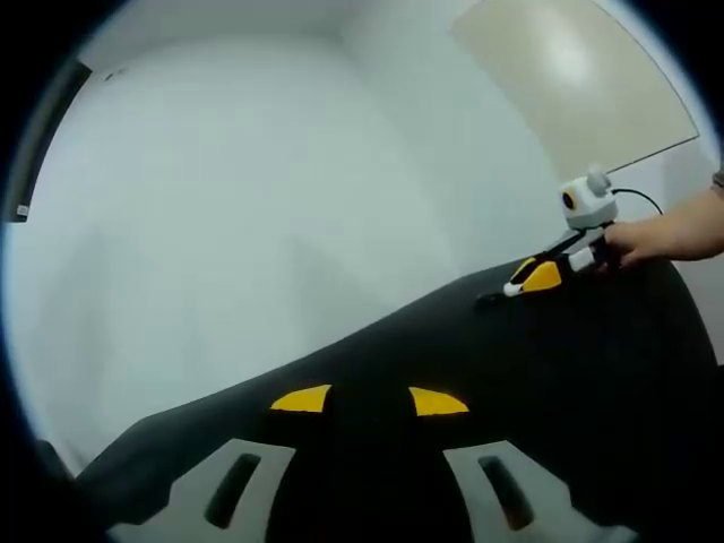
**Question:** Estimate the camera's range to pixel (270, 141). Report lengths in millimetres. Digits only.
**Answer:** 644

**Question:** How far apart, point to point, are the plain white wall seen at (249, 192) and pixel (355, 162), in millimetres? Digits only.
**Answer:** 393

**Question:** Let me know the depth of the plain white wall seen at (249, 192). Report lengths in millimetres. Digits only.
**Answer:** 592

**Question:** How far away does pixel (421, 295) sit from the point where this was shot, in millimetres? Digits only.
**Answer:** 823

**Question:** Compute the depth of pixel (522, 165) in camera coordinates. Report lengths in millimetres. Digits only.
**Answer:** 552

